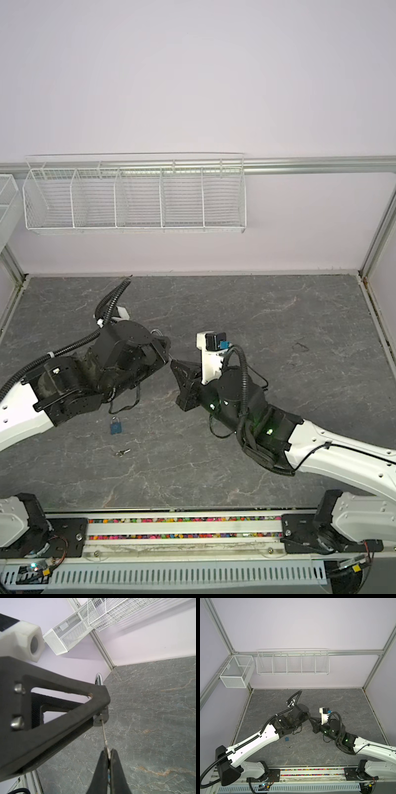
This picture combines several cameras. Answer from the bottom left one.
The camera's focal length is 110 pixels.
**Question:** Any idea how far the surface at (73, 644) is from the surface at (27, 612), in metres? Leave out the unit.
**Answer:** 0.270

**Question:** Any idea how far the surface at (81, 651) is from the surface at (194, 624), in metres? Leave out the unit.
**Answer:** 0.574

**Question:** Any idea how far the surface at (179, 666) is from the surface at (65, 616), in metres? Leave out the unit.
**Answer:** 0.644

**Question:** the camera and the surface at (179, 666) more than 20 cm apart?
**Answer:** Yes

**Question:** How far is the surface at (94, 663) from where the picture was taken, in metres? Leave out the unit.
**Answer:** 0.790

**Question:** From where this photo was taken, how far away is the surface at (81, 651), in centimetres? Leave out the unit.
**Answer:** 72.9

